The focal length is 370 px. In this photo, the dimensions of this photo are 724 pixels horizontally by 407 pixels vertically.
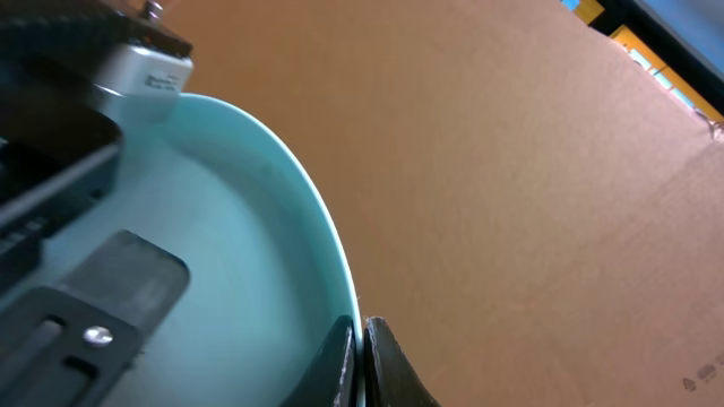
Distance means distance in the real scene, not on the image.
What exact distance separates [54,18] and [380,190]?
41.1 cm

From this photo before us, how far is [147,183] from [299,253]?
0.066 meters

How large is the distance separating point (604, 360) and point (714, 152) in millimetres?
273

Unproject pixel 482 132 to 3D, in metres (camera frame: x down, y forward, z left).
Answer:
(-0.089, 0.468, -0.158)

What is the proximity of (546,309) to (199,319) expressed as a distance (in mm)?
418

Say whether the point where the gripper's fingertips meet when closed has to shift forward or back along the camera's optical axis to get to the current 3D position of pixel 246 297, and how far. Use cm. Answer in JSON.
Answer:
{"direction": "forward", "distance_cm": 3.1}

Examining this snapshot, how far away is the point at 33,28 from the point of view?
8.0 centimetres

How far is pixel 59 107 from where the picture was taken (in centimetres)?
9.2

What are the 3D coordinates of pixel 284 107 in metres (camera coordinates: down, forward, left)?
(-0.131, 0.509, 0.103)

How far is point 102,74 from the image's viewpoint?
9.9 centimetres

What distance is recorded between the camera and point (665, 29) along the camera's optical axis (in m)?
0.560

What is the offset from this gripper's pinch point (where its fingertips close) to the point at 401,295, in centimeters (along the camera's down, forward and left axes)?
(8.2, 36.2, -5.3)

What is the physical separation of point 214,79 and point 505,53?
15.84 inches

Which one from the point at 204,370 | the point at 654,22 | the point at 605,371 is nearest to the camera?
the point at 204,370

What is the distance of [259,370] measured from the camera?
12.2 cm

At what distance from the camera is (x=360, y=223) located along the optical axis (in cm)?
47.7

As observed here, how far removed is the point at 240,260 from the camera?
0.128 meters

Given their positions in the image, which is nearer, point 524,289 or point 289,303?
point 289,303

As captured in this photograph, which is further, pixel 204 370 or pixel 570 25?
pixel 570 25

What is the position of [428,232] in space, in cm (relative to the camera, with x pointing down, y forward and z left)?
(3.8, 46.6, -8.8)

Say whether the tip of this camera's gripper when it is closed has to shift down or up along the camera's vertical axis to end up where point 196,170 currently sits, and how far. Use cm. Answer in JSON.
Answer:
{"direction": "up", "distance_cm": 4.7}

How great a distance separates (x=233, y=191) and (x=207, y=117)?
0.091ft

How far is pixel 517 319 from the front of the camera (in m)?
0.435

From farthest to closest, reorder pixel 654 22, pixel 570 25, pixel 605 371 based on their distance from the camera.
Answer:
pixel 654 22 > pixel 570 25 > pixel 605 371

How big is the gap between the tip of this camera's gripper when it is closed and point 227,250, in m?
0.060

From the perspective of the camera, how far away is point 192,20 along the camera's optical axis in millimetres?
539
